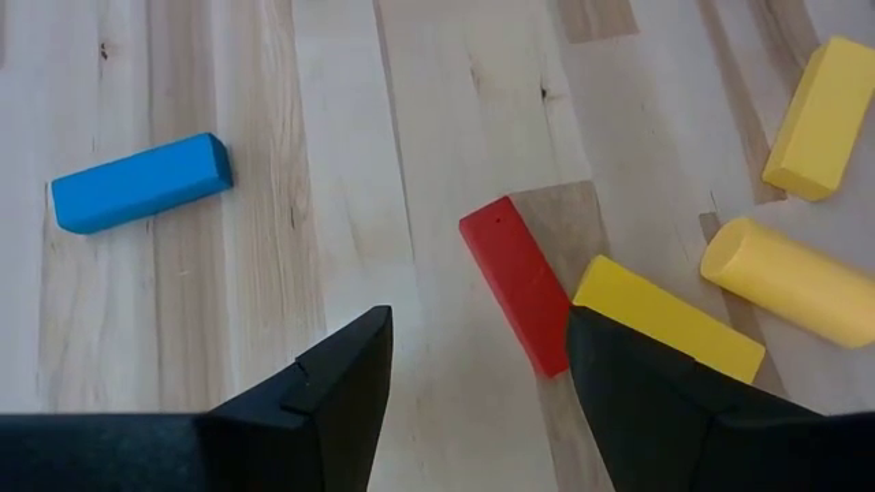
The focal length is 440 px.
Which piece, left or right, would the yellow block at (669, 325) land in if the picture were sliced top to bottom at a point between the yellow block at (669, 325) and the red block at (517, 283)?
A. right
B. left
A. right
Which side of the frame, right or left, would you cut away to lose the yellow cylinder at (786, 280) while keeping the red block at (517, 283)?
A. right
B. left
A. right
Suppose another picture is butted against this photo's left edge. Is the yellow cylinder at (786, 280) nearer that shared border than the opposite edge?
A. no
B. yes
A. no
